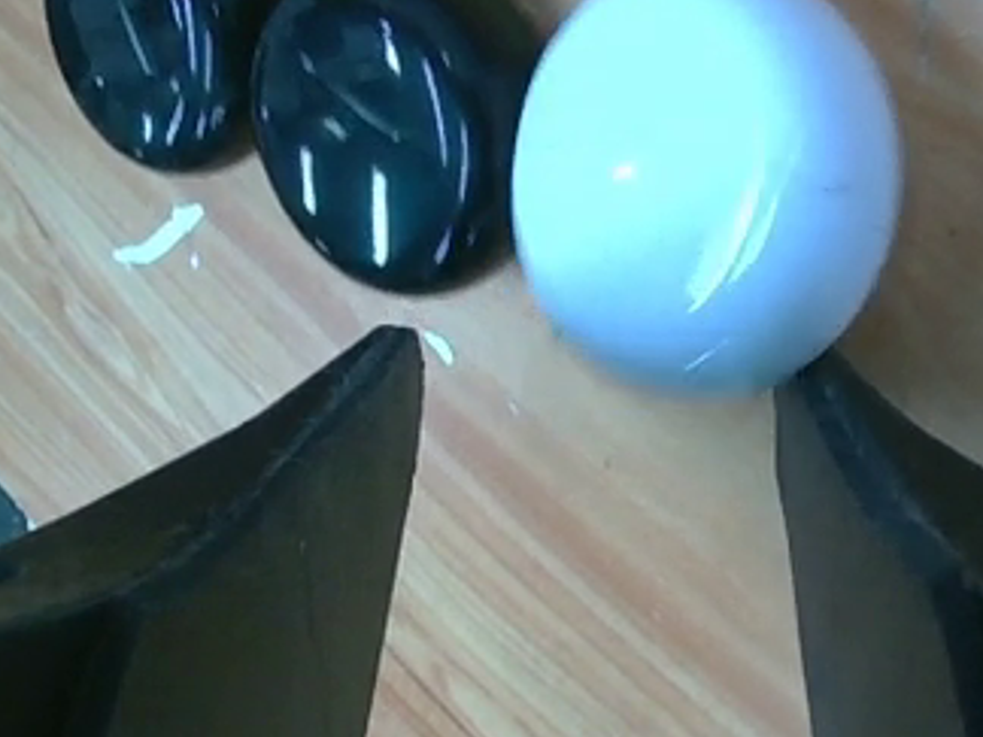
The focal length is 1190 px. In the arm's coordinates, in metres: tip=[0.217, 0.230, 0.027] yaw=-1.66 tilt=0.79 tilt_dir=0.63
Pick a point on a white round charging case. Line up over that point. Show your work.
White round charging case: at (705, 174)
Spot straight below the gripper: (663, 321)
Gap right in the image ≈ 0.022 m
Gap up in the image ≈ 0.031 m
Image right, in the arm's axes = (cos(yaw), sin(yaw)) = (cos(-1.66), sin(-1.66)) = (-0.089, -0.996)
Image up, in the arm's axes = (-sin(yaw), cos(yaw)) = (0.996, -0.089)
Move = gap right · image right + gap up · image up = 0.022 · (-0.089, -0.996) + 0.031 · (0.996, -0.089) = (0.029, -0.025) m
New position = tip + move = (0.217, 0.230) + (0.029, -0.025) = (0.246, 0.205) m
Distance to move = √(0.029² + (-0.025)²) = 0.038 m
Lined up before moving (within 0.02 m)? 0.038 ≥ 0.02, so no
